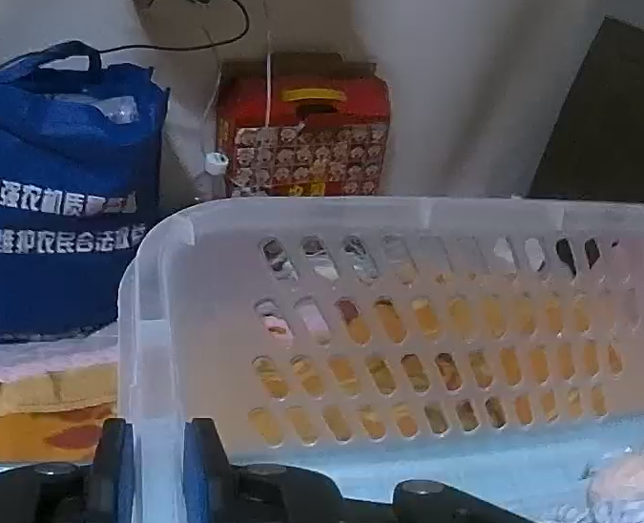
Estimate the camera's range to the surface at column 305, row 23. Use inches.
38.3 in.
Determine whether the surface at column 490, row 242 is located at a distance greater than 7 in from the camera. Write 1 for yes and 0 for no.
1
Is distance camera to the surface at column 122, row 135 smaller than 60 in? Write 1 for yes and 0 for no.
1
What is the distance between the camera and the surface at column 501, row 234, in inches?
11.6 in.
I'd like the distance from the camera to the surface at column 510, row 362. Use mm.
314 mm.
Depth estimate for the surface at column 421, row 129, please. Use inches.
45.3 in.
